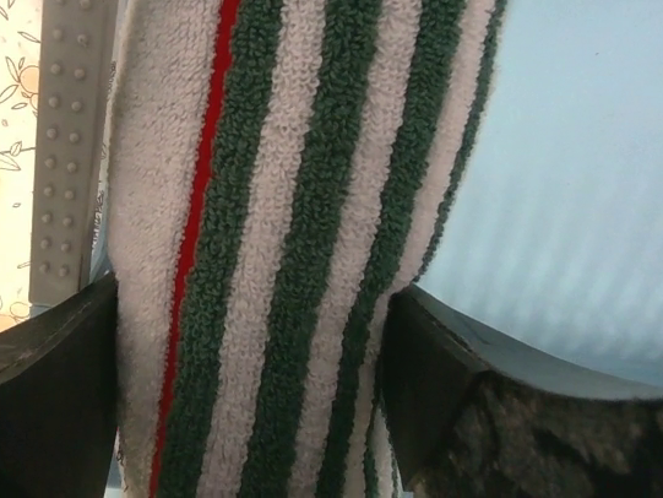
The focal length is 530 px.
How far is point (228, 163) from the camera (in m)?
0.10
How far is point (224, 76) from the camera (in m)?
0.10
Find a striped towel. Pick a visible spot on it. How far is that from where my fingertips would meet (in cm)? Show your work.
Where the fingertips would meet: pixel (252, 272), depth ≈ 14.9 cm
Striped towel: pixel (314, 16), depth ≈ 9.7 cm
Ahead = object depth - fingertip depth = 9.7 - 14.9 = -5.2 cm
Right of the fingertips ≈ 1.2 cm
Down from the fingertips ≈ -5.3 cm
Distance = √(ahead² + right² + down²) = √((-5.2)² + 1.2² + (-5.3)²) = 7.5 cm
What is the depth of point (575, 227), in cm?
22.1
